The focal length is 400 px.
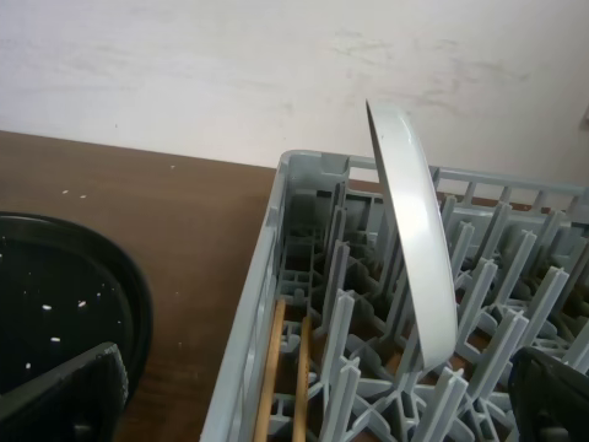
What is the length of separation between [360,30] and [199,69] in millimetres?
220

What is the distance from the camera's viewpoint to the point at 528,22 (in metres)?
0.447

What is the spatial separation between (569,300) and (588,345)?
5.71 inches

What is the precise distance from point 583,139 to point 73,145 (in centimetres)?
72.9

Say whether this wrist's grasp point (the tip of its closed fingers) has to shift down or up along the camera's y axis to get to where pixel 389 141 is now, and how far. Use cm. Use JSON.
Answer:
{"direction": "up", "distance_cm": 7.3}

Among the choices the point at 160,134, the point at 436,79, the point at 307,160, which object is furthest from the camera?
the point at 160,134

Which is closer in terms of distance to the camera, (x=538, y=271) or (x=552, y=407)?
(x=552, y=407)

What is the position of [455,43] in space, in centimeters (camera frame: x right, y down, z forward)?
(19.5, -21.4, 47.0)

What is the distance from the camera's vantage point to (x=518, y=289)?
1.147 feet

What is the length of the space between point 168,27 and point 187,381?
0.449m

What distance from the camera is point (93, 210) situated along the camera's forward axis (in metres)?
0.464

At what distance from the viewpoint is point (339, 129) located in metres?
0.549

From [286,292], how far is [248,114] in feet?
1.002

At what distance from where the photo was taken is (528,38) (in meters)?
0.455

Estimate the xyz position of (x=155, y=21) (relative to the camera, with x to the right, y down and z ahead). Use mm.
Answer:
(-182, -261, 525)

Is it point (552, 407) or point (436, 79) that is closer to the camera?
point (552, 407)

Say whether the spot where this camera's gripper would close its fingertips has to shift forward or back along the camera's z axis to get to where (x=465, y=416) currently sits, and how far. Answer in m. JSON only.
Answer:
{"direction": "forward", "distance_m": 0.160}

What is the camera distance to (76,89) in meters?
0.592

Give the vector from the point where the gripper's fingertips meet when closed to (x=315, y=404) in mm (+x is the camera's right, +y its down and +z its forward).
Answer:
(10, 84, 163)

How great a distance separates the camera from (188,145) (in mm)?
601

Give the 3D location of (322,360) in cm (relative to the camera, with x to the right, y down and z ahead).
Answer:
(1.8, 9.2, 26.2)

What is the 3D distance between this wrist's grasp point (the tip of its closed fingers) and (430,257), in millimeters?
98

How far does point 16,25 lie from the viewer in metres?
0.556

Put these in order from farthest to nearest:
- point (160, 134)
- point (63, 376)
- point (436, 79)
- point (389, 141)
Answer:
point (160, 134) → point (436, 79) → point (389, 141) → point (63, 376)

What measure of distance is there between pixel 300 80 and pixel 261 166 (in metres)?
0.138

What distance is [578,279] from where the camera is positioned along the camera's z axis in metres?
0.359
